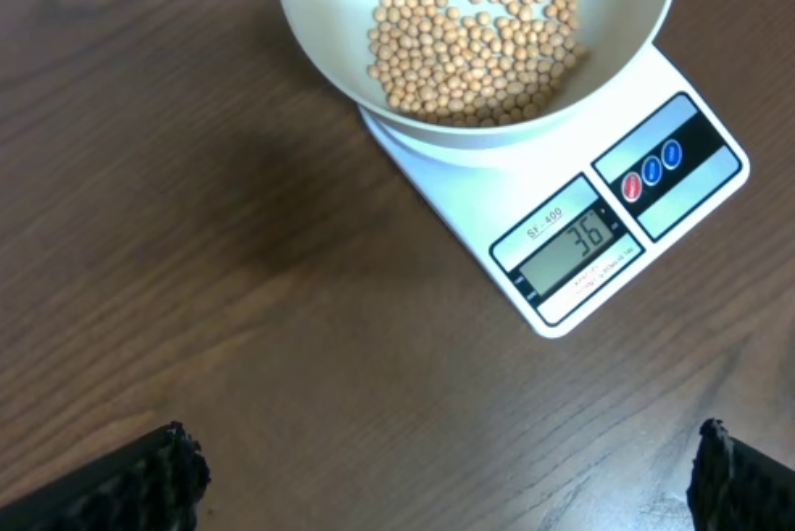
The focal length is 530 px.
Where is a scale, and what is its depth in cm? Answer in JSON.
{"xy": [566, 205], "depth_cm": 28.6}
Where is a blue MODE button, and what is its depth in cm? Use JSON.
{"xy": [670, 149], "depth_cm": 28.9}
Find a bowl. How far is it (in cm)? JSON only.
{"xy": [329, 12], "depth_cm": 25.5}
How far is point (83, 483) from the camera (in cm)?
7.0
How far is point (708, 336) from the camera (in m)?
0.291
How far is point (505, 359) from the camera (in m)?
0.295
